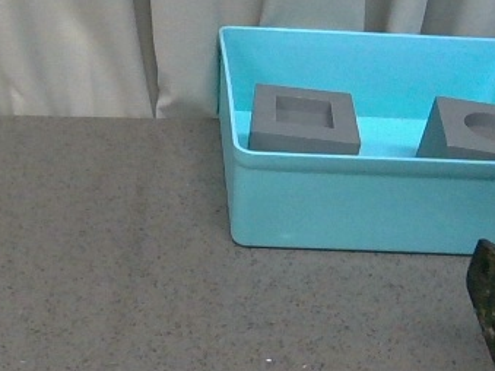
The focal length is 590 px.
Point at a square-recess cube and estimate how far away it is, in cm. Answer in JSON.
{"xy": [301, 120], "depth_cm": 51.5}
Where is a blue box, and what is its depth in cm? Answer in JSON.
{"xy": [383, 199], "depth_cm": 44.8}
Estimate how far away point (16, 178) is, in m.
0.56
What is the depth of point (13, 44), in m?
0.60
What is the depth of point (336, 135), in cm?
48.2
